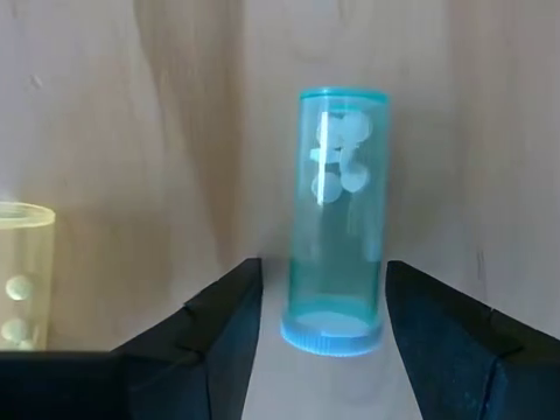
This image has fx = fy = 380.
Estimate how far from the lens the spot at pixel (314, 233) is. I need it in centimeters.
10.0 cm or so.
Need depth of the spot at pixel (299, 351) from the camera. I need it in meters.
It's about 0.118 m away.
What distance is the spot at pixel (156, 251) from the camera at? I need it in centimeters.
The depth is 10.9 cm.
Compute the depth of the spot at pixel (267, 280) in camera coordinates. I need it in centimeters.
I'd estimate 11.3 cm.
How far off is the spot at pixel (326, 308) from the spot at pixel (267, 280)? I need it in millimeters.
Best guess: 22 mm.
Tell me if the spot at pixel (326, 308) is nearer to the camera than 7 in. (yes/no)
Yes
